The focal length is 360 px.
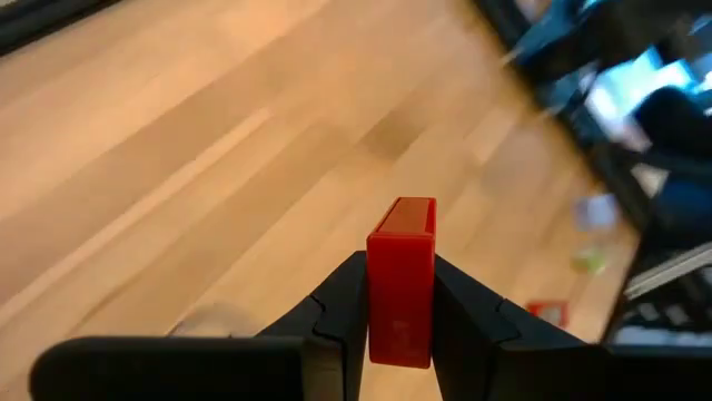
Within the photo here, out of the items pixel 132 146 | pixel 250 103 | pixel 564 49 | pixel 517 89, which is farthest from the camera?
pixel 517 89

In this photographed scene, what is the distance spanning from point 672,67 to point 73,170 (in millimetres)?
1006

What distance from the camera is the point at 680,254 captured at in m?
0.566

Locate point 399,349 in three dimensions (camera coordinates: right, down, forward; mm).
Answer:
(10, 37, 92)

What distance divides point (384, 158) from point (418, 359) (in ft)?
1.119

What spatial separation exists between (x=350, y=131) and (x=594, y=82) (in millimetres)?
494

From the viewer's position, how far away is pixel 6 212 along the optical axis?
265 millimetres

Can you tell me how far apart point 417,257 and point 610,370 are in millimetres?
52

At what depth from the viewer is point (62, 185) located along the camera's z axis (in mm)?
282

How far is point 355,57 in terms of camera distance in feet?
1.392

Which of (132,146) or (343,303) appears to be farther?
(132,146)

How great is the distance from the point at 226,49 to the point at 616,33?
0.461 m

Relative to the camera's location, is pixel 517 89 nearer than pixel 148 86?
No

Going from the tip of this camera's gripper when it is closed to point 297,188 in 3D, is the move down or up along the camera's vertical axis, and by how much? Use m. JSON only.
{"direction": "up", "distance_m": 0.035}

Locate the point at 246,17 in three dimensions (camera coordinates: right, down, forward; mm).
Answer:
(-118, -194, 372)

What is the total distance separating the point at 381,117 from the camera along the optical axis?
0.427 meters

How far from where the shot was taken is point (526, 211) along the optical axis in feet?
1.678

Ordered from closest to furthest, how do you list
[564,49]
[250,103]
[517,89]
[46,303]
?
[46,303], [250,103], [564,49], [517,89]

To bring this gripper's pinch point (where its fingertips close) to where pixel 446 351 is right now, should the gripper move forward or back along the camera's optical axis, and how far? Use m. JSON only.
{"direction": "back", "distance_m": 0.029}

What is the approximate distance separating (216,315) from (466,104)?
40.2 centimetres

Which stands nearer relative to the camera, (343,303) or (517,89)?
(343,303)

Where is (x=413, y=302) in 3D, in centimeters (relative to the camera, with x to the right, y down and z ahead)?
(1.3, 2.4, 8.9)

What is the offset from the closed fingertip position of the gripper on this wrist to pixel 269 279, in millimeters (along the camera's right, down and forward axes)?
(-95, 52, 231)

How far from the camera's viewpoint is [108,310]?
11.11 inches

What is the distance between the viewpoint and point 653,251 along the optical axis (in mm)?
607

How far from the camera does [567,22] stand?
1.826ft

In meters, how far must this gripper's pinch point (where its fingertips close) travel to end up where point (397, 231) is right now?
0.022
